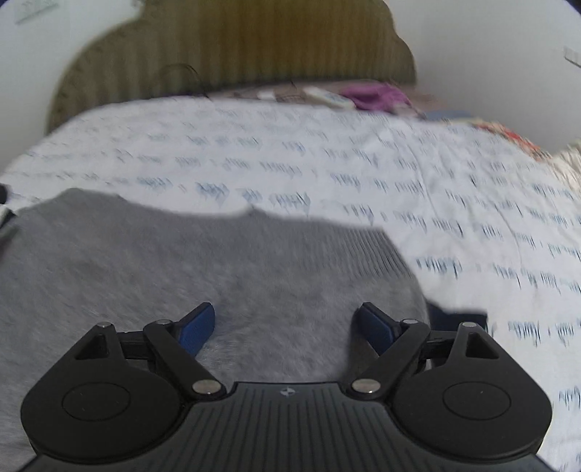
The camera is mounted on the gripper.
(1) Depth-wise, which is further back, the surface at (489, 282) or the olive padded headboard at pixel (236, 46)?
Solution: the olive padded headboard at pixel (236, 46)
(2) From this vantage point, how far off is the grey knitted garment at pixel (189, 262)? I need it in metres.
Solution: 0.177 metres
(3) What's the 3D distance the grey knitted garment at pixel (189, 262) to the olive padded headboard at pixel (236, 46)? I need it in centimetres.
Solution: 99.1 centimetres
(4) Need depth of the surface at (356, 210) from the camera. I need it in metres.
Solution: 0.255 metres
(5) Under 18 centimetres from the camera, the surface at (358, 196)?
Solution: nope
